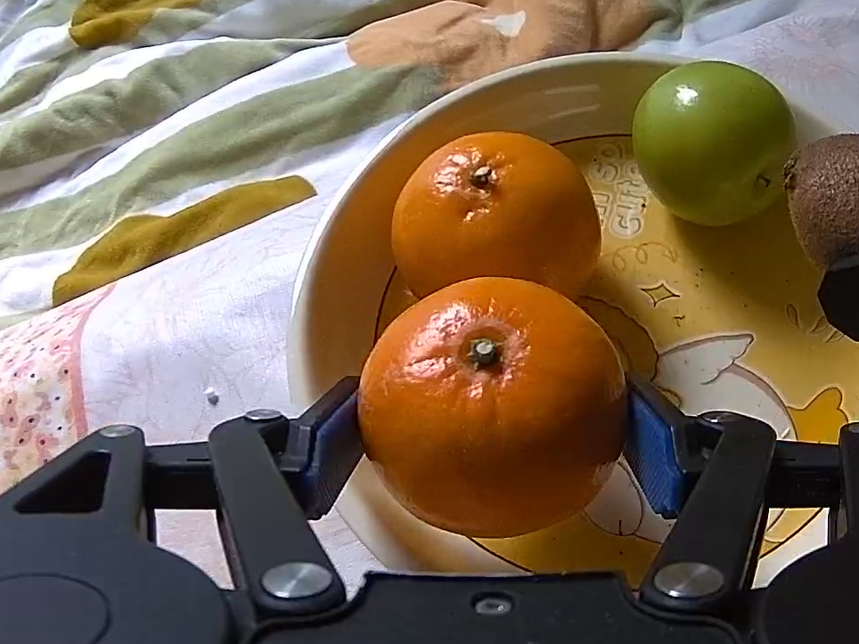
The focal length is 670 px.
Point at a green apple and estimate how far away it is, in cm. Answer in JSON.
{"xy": [714, 129], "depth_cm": 19.4}
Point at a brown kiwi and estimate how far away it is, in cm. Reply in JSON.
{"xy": [857, 193], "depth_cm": 12.7}
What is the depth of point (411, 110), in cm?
54.2
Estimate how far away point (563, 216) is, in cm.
18.4
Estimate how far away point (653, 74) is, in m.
0.238
